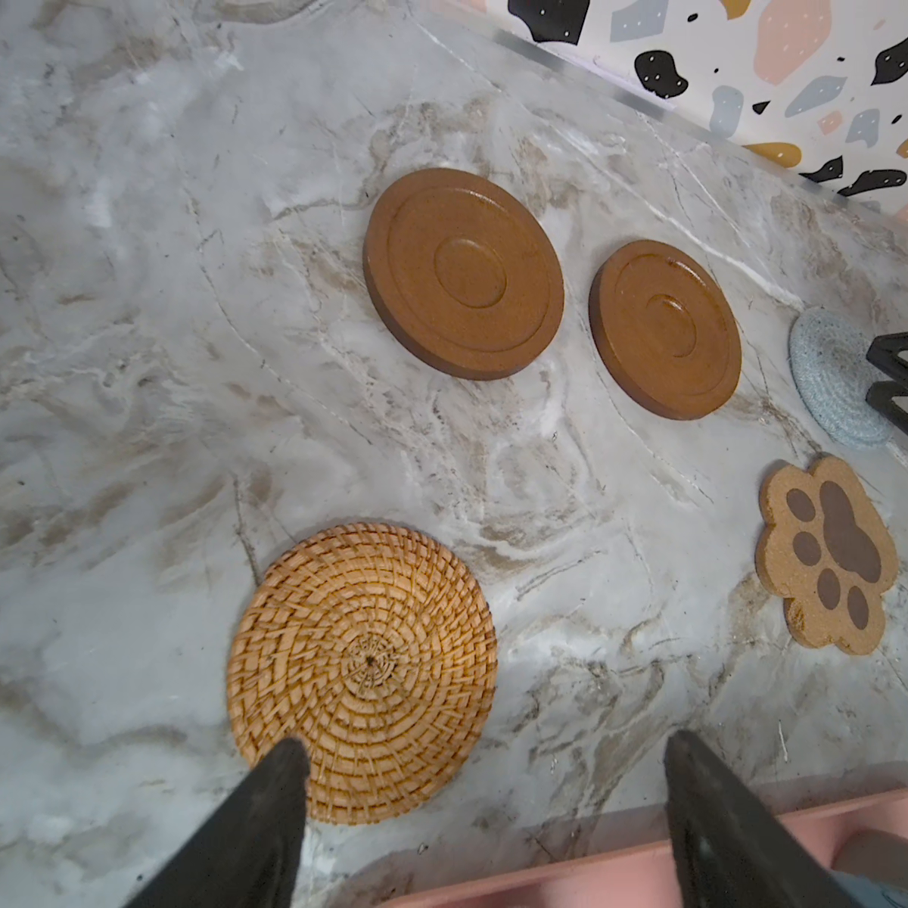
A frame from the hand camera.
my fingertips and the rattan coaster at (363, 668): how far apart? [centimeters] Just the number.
11.9
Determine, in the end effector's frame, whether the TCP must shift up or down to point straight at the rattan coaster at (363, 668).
down
